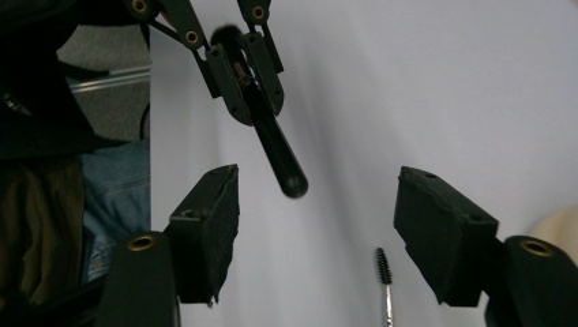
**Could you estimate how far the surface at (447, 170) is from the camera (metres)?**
0.254 metres.

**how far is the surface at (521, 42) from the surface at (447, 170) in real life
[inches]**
It's about 7.7 inches.

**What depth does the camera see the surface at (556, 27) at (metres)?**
About 0.330 metres from the camera.

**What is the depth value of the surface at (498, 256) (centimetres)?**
Somewhere near 6.8 centimetres.

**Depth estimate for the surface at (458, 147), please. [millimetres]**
The surface at (458, 147) sits about 265 millimetres away.

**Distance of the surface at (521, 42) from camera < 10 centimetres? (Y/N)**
N

